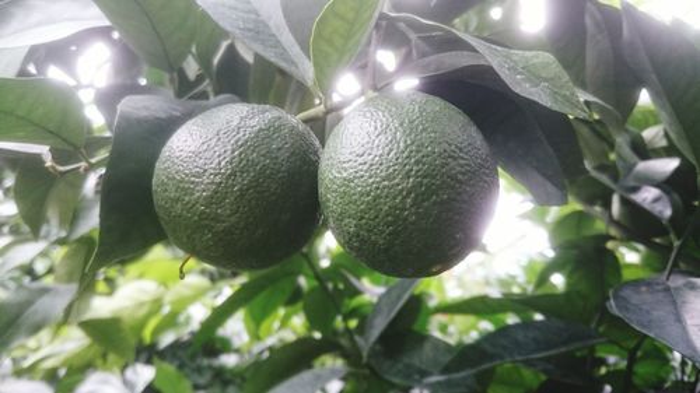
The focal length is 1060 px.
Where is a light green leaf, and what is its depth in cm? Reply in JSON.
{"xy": [46, 197], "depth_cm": 51.3}
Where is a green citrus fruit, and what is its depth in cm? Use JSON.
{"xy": [408, 183], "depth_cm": 39.5}
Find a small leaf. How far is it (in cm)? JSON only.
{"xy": [521, 70], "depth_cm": 38.7}
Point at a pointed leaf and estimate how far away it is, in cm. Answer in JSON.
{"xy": [514, 348], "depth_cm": 49.8}
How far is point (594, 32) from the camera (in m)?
0.50
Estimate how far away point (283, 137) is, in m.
0.42
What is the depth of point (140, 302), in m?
0.70
